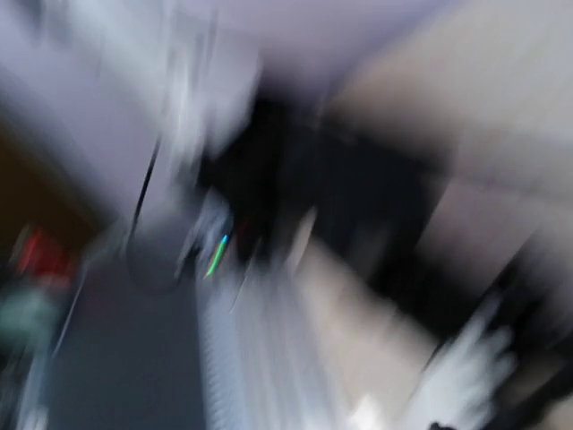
1. Checking: how far is pixel (246, 148) from pixel (276, 202)? Answer in centimetres.
3.6 cm
2. Tell me the distance from the camera to pixel (246, 148). Answer in centimetres.
26.9 cm
3. is pixel (389, 249) closer than 28 cm to the camera
yep
4. What's the camera's distance to pixel (205, 262)? Answer in centimetres.
59.9 cm
5. In this picture, how far from the camera is pixel (276, 202)? Answer in centimetres.
27.0 cm
6. Work out how far pixel (175, 275) is from the camera's viewpoint. Answer in centimetres.
61.6 cm
7. depth from camera for pixel (169, 104)
Answer in centimetres.
26.7 cm
